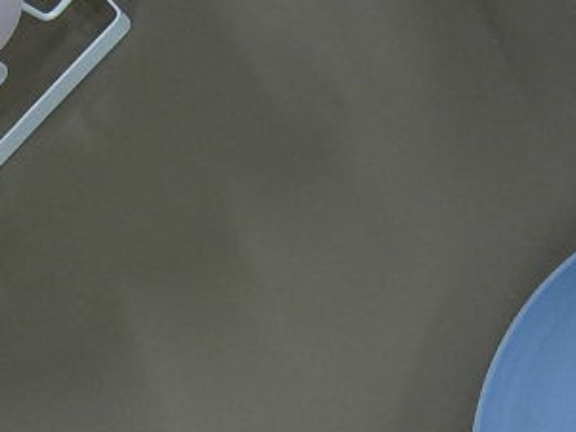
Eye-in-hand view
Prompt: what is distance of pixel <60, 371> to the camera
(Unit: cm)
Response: approx. 40.8 cm

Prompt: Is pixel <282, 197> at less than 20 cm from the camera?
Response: nope

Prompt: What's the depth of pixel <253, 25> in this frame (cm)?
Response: approx. 41.5 cm

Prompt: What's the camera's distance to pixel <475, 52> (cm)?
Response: approx. 39.5 cm

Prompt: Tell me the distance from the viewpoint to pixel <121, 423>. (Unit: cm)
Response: approx. 40.0 cm

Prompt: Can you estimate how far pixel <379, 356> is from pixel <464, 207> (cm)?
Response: approx. 7.5 cm

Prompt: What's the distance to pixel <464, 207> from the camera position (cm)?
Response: approx. 38.7 cm

